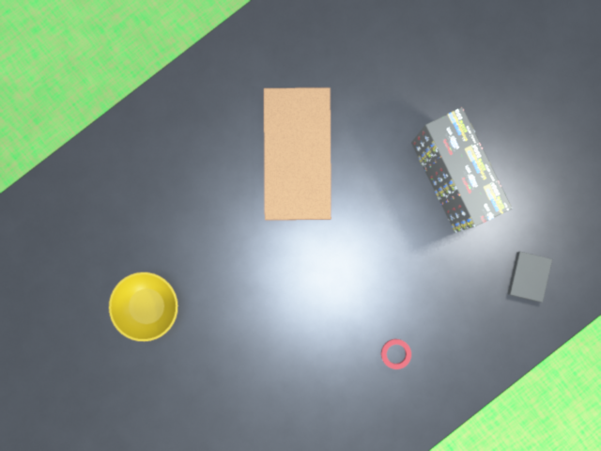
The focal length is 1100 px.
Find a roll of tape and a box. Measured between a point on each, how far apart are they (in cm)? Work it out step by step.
Roll of tape: at (404, 361), depth ~ 176.2 cm
Box: at (460, 171), depth ~ 158.5 cm
Gap across the image ~ 30.3 cm
Depth gap = 176.2 - 158.5 = 17.7 cm
Distance = sqrt(gap across the image**2 + depth gap**2) = sqrt(30.3**2 + 17.7**2) = 35.1 cm
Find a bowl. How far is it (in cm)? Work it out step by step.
Location: (143, 306)
Edges: (109, 306), (177, 306)
Size in pixels = 177 - 109 = 68 px
Real size ~ 10.8 cm
Depth = focal length * real size / size in pixels = 1100 * 10.8 / 68 = 174.7 cm
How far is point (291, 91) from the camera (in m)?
1.772
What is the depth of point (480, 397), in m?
1.778
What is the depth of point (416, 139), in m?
1.729
